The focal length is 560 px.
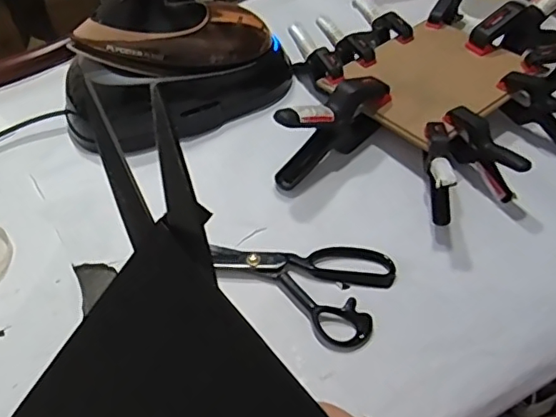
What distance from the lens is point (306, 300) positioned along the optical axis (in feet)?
1.786

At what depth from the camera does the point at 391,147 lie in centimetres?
67.4

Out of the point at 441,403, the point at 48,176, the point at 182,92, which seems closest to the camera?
the point at 441,403

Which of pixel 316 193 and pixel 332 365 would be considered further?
pixel 316 193

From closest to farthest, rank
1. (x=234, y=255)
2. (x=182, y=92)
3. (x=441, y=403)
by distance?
1. (x=441, y=403)
2. (x=234, y=255)
3. (x=182, y=92)

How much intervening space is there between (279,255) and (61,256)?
0.233 metres

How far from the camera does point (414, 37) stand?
29.55 inches

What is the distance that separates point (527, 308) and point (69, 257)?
0.461 meters

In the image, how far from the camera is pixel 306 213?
2.049 feet

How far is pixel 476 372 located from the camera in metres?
0.509

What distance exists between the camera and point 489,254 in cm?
58.1

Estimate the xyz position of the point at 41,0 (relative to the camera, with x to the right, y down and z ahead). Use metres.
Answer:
(-0.883, -0.776, 1.995)

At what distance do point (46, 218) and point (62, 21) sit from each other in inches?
66.79

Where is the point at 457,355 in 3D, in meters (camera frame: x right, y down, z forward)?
(0.160, 0.132, 0.518)

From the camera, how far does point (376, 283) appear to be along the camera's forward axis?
1.837 ft

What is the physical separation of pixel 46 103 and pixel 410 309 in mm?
534

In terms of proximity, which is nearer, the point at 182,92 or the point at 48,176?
the point at 48,176

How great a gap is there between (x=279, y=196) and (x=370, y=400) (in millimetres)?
249

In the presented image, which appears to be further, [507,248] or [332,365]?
[507,248]

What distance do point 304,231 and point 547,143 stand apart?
30.5 centimetres

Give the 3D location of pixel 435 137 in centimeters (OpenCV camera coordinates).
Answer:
(16.3, -7.5, 59.5)

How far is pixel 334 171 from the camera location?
665 millimetres

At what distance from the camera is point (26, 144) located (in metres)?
0.694
